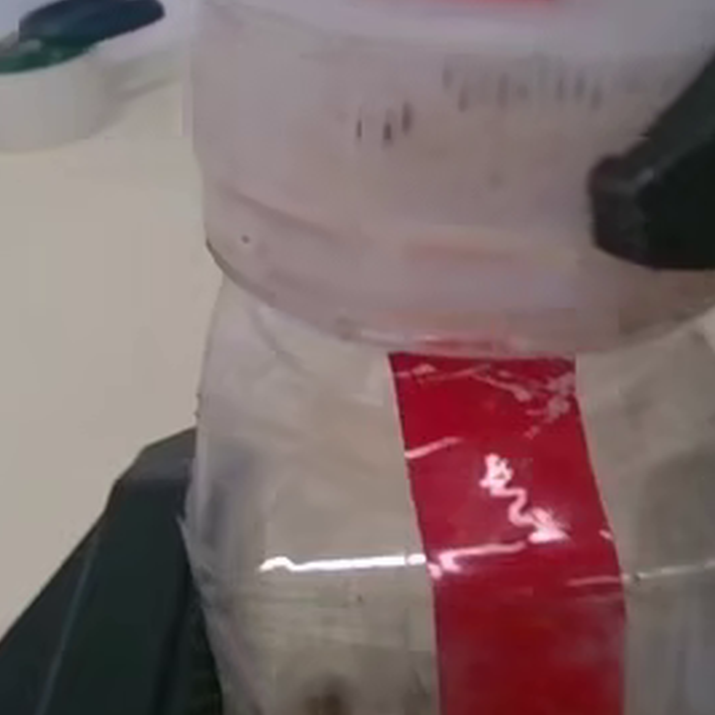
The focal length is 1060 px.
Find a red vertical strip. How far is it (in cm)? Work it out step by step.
Position in the image: (518, 544)
Endpoints: (440, 678), (621, 661)
Apparent size = sqrt((621 - 440)**2 + (678 - 661)**2) = 182 px
Real size ~ 1.1 cm
Depth = focal length * real size / apparent size = 1060 * 1.1 / 182 = 6.4 cm
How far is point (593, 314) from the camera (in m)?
0.063
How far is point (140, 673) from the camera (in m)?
0.060
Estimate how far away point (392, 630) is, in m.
0.061
